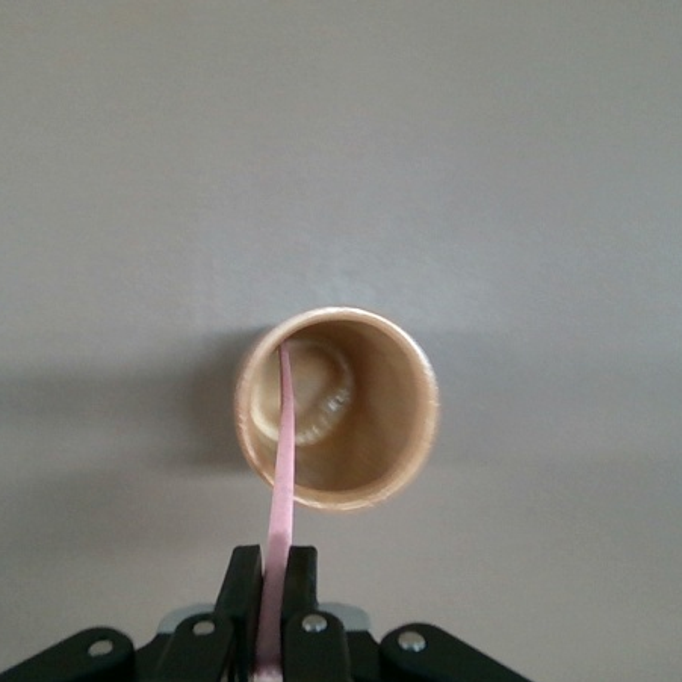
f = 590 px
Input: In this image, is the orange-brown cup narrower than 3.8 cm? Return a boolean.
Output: False
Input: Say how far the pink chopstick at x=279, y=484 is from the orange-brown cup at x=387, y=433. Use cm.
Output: 8.4 cm
